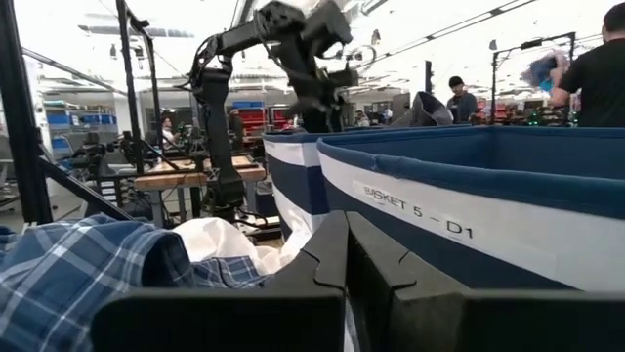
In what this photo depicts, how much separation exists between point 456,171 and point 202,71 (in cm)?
67.1

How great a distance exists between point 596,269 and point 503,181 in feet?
0.11

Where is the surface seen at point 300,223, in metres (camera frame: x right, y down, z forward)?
(-0.017, 0.074, 0.474)

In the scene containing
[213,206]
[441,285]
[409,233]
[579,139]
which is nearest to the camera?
[441,285]

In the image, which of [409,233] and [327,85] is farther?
[327,85]

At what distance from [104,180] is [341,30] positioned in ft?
7.32

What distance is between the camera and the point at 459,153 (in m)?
0.41

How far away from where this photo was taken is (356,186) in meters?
0.22

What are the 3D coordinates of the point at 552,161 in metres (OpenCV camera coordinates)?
(0.275, -0.014, 0.361)

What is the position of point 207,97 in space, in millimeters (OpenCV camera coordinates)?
(-231, -169, 701)

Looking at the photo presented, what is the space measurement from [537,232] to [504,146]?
1.176 ft

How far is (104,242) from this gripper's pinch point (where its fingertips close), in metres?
0.21

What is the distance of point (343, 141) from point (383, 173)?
199mm

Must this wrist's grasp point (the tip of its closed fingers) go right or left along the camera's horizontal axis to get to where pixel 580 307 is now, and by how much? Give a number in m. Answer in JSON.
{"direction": "right", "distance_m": 0.019}

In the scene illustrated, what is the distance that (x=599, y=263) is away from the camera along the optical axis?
88 mm

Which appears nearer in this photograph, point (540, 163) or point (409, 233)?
point (409, 233)

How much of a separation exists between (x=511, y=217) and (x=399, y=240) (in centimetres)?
8.0

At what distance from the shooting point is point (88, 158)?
7.078 ft

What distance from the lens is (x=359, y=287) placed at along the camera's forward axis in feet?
0.27

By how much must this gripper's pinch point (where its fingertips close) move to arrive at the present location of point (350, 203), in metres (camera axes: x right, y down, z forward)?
(0.020, 0.005, 0.143)

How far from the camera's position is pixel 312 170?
1.296 feet

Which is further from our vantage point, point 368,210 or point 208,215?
point 208,215

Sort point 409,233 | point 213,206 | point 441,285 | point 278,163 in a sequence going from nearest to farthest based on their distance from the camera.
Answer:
1. point 441,285
2. point 409,233
3. point 278,163
4. point 213,206

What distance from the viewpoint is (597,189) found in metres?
0.08

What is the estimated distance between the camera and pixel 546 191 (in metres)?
0.10

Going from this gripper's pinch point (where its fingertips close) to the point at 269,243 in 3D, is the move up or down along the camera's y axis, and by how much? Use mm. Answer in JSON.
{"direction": "down", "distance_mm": 150}

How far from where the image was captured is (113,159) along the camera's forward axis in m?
2.63
